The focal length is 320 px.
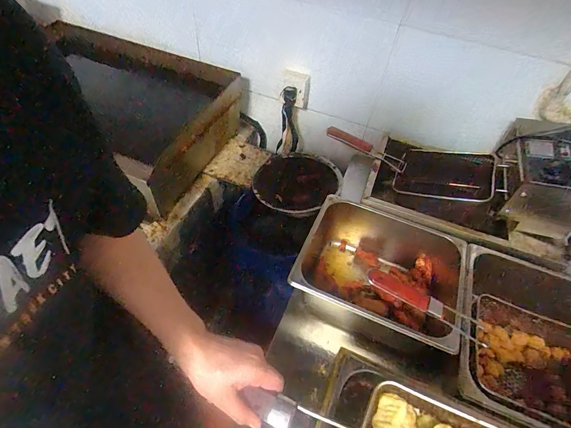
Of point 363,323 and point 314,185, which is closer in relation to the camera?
point 363,323

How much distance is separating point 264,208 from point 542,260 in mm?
675

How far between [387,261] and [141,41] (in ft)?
3.390

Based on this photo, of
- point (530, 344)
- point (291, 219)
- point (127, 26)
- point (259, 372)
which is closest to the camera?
point (259, 372)

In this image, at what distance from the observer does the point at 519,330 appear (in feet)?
2.170

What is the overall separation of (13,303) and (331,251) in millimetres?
723

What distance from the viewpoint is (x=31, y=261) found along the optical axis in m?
0.217

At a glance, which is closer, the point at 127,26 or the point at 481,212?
the point at 481,212

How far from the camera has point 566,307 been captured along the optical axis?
0.637 metres

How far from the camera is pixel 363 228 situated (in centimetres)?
81.1

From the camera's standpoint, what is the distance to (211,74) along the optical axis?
1024 millimetres

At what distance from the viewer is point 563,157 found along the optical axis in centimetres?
70.8

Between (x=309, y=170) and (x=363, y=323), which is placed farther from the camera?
(x=309, y=170)

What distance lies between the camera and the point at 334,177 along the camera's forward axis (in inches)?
41.57

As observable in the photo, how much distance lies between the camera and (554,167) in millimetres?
696

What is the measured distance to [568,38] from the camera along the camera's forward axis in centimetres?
60.3

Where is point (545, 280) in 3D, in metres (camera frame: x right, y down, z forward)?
(0.524, 0.134, 0.661)

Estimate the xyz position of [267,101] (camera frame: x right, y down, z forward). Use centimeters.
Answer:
(-5.8, -37.4, 107.3)

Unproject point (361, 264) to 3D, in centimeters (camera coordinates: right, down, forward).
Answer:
(19.3, 12.6, 82.4)

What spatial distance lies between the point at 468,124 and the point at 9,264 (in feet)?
3.333

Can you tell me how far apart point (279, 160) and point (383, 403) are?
0.822 metres

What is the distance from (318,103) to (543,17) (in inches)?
22.91

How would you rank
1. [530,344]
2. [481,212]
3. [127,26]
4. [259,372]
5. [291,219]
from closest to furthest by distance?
1. [259,372]
2. [530,344]
3. [481,212]
4. [291,219]
5. [127,26]
